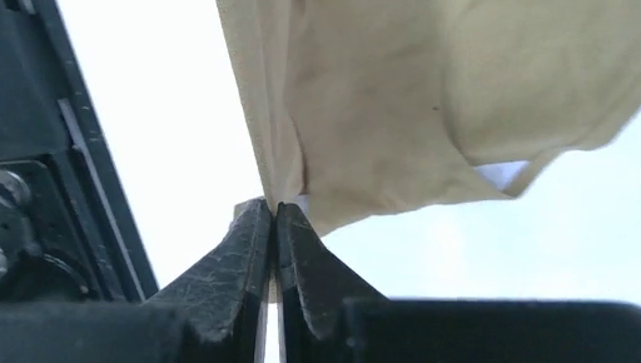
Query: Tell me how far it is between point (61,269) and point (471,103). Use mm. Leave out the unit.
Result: 281
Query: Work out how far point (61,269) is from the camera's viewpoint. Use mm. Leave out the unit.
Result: 358
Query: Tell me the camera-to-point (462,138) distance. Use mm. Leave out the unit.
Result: 278
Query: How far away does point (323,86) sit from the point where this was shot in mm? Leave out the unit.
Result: 277
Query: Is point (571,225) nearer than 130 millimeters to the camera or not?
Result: no
